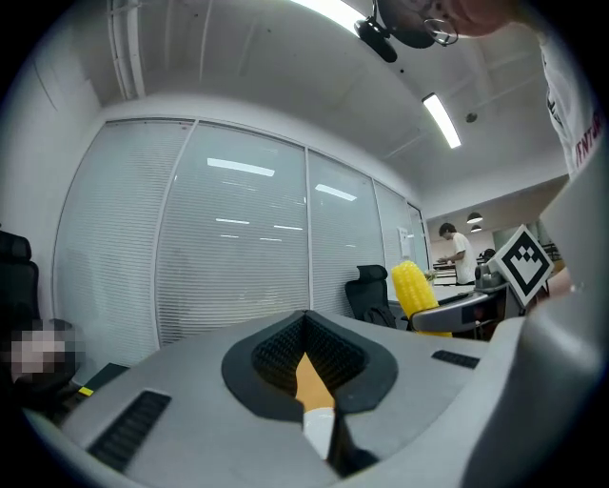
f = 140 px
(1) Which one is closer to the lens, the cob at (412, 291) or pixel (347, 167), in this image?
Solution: The cob at (412, 291).
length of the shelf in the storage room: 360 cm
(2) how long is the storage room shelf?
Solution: 360 cm
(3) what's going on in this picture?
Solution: a wide-angle view from a gripper in an office with frosted glass partitions, showing a yellow corn cob held in another gripper on the right and people nearby.
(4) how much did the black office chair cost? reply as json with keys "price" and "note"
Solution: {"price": null, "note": "can't tell the price from a photo"}
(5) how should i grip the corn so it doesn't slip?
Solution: around the middle, firmly but gently
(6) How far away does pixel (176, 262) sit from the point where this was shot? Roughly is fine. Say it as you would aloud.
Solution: Twenty-eight inches.
